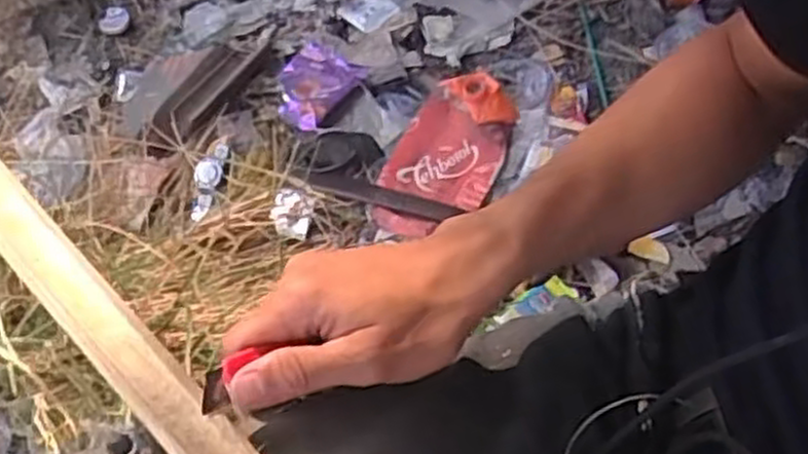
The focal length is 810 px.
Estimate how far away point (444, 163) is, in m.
0.955
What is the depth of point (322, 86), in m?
1.040
